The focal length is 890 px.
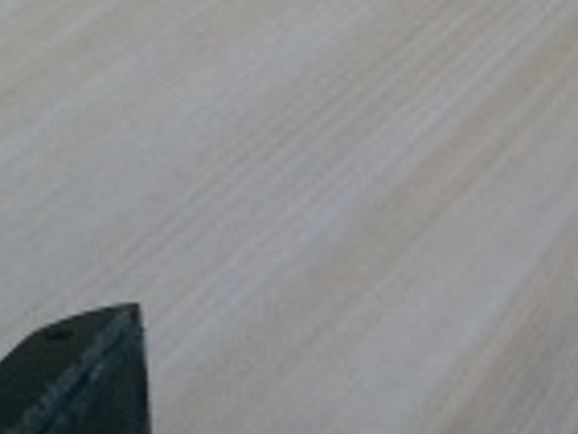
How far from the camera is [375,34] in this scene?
189mm

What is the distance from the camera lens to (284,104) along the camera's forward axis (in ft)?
0.569

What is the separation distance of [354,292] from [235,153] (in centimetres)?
3.4

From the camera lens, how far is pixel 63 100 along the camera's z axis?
164 millimetres

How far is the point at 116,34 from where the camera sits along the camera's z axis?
17.5cm

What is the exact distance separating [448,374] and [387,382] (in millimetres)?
11

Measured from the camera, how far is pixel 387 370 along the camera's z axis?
0.476 ft

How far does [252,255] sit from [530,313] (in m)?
0.051

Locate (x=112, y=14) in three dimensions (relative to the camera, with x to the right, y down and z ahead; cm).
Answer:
(-3.2, -3.8, 17.8)

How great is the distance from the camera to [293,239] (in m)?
0.156

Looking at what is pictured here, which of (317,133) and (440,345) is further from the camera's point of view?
(317,133)

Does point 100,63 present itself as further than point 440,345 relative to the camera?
Yes

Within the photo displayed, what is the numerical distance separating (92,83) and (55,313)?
46mm

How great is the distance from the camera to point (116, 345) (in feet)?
0.290

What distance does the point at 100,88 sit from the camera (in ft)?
0.548

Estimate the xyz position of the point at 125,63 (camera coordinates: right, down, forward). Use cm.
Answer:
(-2.9, -2.8, 17.1)

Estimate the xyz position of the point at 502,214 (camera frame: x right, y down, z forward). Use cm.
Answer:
(4.1, 0.0, 16.8)

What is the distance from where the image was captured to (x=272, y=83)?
17.6 centimetres

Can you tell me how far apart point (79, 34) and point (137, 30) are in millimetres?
10

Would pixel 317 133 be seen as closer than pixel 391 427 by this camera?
No

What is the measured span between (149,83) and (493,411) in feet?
0.281
